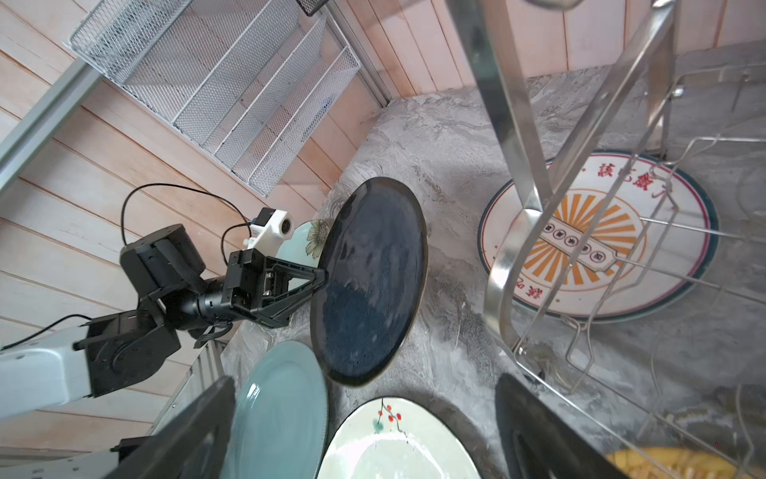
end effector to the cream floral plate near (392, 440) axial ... 9.7 cm.
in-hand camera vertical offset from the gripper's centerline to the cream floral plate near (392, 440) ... 21.6 cm down.
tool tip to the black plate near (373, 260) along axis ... 14.9 cm.
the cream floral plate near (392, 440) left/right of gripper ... Right.
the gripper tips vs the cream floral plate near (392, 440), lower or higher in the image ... Higher.
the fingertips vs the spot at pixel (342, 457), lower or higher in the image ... Higher.
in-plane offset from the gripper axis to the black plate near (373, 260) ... 1.1 cm right, 4.3 cm down.
